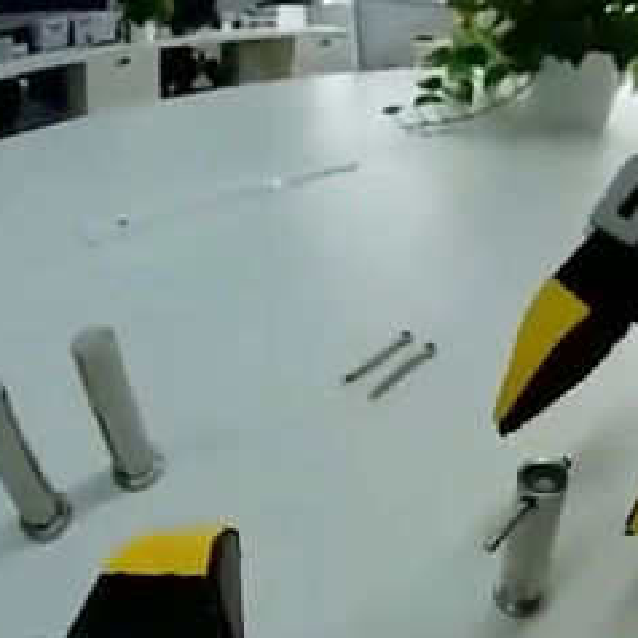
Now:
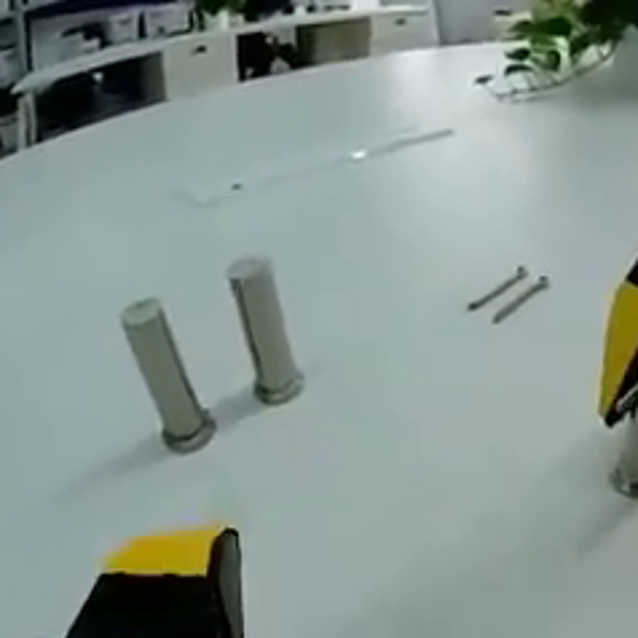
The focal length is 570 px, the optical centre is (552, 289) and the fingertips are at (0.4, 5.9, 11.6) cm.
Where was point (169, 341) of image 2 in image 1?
[13, 421]
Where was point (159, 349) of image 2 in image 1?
[3, 430]
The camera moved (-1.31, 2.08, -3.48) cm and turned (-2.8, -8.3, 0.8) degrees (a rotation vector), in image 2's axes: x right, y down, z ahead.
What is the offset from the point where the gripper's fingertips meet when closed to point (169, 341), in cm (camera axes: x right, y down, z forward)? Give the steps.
In image 1: (13, 421)
Lens distortion: too large to triangulate
Estimated depth ~ 18.8 cm
Right of the camera ~ -15.2 cm
Down from the camera ~ 2.1 cm
From the fingertips = (right, down, depth) - fingertips = (-15.2, 2.1, 18.8) - (0.4, 5.9, 11.6) = (-15.6, -3.8, 7.2) cm
Would closing now pinch that exact spot? no
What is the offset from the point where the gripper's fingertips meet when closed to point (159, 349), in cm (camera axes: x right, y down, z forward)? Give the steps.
In image 1: (3, 430)
Lens distortion: too large to triangulate
Estimated depth ~ 18.2 cm
Right of the camera ~ -15.3 cm
Down from the camera ~ 2.4 cm
From the fingertips = (right, down, depth) - fingertips = (-15.3, 2.4, 18.2) - (0.4, 5.9, 11.6) = (-15.7, -3.5, 6.6) cm
Would closing now pinch that exact spot? no
